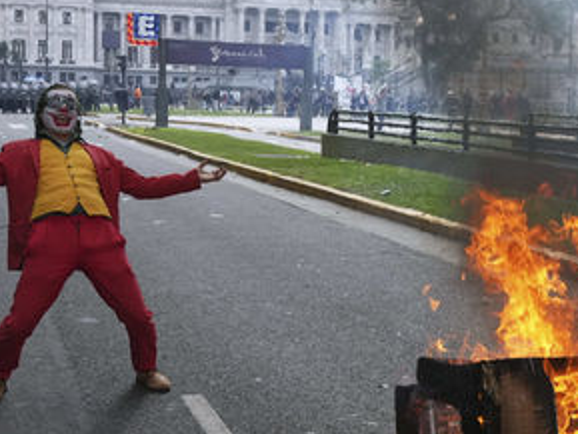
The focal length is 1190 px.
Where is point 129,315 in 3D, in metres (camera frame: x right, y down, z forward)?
(-0.76, 0.47, 5.81)

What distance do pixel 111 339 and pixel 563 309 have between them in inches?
117

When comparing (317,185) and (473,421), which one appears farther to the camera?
(317,185)

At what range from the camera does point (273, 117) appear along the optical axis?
62.3 m

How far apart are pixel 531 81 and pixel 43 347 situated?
39841mm

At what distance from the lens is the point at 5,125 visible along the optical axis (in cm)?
4236

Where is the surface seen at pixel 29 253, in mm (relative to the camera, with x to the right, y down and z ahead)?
(-1180, 163, 5594)

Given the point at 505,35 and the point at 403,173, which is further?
the point at 505,35

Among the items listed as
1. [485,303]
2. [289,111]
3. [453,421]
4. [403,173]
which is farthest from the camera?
[289,111]

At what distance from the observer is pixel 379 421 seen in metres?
5.28

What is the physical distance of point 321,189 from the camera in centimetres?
1675

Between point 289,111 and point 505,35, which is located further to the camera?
point 289,111

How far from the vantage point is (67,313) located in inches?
316

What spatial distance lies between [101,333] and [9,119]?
1747 inches

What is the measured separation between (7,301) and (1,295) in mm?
272

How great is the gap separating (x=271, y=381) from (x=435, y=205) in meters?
8.36

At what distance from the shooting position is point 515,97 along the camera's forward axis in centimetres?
3778

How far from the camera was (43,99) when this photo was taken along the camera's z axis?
225 inches

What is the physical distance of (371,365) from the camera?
6.39m

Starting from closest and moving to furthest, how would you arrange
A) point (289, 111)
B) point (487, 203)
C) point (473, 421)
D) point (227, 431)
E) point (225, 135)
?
point (473, 421) → point (227, 431) → point (487, 203) → point (225, 135) → point (289, 111)

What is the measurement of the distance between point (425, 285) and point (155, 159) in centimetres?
1672

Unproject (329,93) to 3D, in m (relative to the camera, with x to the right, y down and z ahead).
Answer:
(2.11, -6.49, 62.43)

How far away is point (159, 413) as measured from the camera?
5.50m
